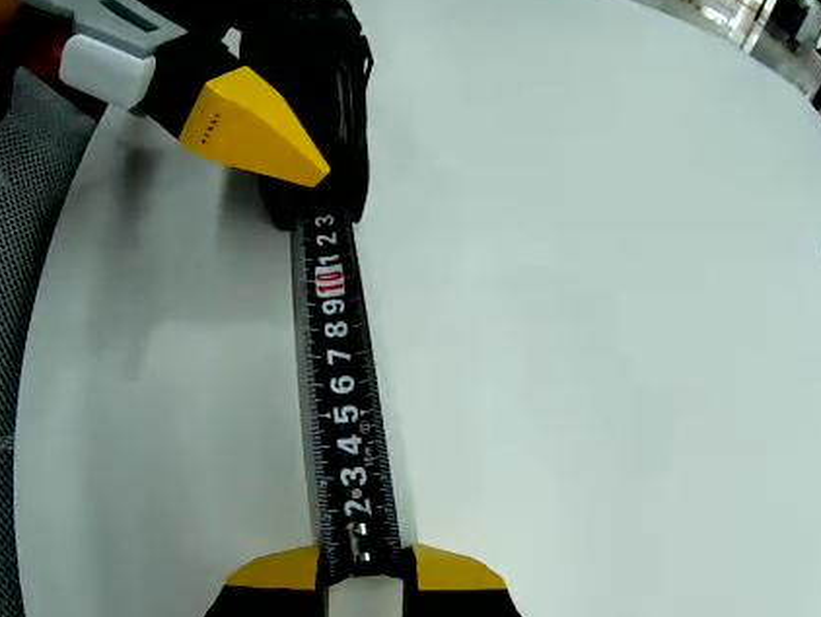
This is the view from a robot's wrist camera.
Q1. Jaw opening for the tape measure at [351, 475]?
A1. approx. 2.4 centimetres

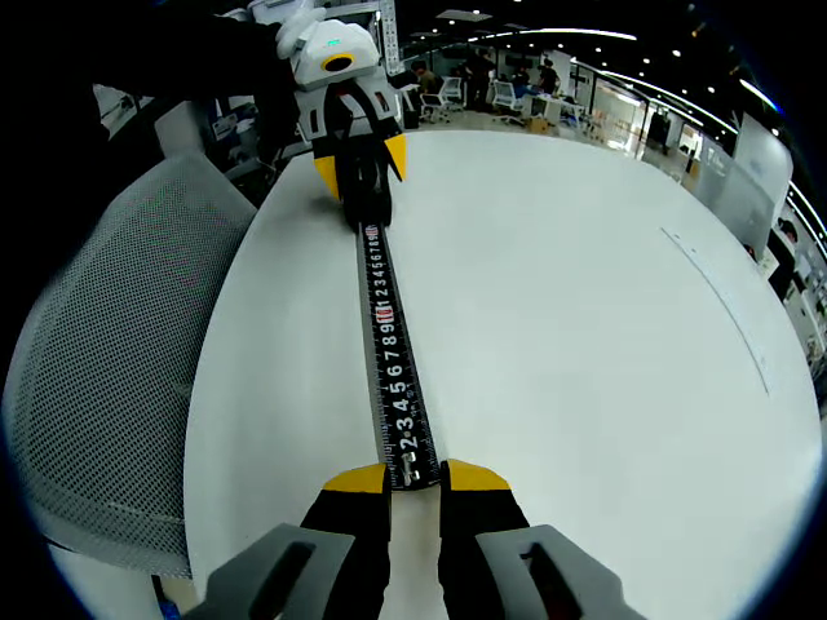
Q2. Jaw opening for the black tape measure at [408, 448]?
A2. approx. 2.6 centimetres

